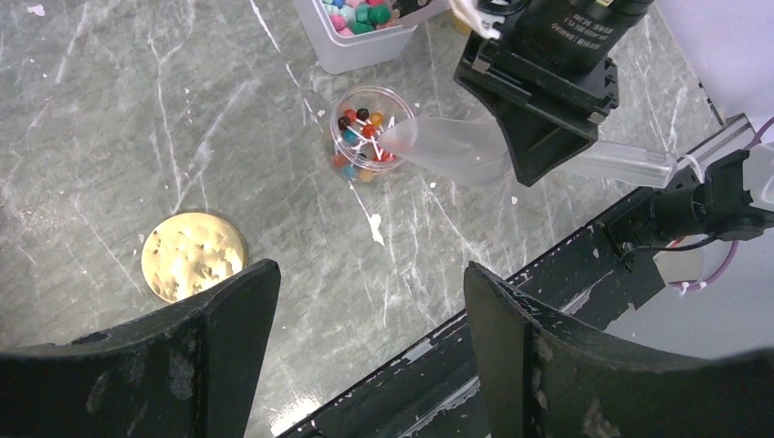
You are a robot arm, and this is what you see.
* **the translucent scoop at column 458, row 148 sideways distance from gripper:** right 0.07 m
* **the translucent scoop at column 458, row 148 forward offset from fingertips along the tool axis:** 0.19 m
